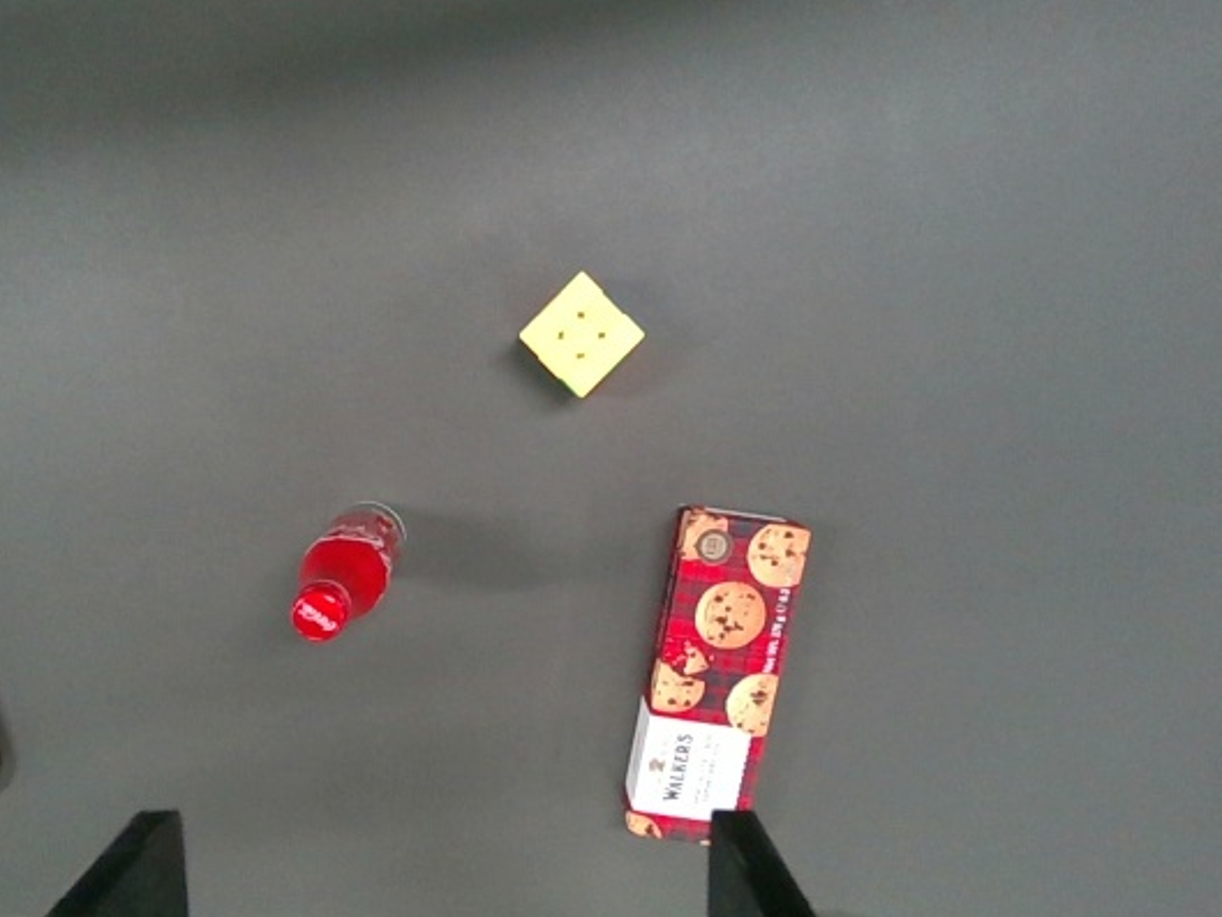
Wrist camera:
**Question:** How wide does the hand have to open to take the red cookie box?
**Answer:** Best guess: 0.088 m.

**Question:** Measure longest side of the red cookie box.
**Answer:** I'd put the red cookie box at 0.238 m.

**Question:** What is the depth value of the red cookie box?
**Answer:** 0.598 m or so.

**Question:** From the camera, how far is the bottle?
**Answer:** I'd say 0.498 m.

